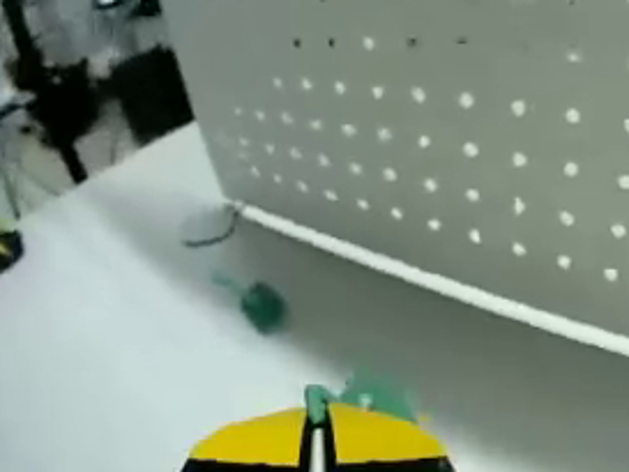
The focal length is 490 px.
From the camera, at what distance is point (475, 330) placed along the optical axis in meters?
0.26

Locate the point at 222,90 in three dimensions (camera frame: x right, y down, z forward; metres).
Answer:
(-0.067, -0.104, 0.339)

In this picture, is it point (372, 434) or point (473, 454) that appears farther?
point (473, 454)

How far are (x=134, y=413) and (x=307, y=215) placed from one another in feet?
0.60

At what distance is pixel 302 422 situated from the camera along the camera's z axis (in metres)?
0.10

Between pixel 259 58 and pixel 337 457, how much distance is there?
0.848ft

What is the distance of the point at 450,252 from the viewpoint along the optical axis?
27.5 centimetres

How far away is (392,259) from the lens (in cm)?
31.6

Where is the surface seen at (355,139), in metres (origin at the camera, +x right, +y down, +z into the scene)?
(0.024, -0.055, 0.275)

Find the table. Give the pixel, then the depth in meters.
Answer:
(102, 369), 0.294 meters

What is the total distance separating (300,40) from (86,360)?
0.825 ft

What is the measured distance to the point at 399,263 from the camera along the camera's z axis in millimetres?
322

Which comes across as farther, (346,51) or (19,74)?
(19,74)

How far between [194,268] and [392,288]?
0.15 metres

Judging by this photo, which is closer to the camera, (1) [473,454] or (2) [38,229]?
(1) [473,454]

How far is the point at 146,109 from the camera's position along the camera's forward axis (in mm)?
2554

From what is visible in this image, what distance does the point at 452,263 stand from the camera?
0.28m

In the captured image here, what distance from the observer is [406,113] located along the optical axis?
240 millimetres

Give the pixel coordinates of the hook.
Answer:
[372,397]
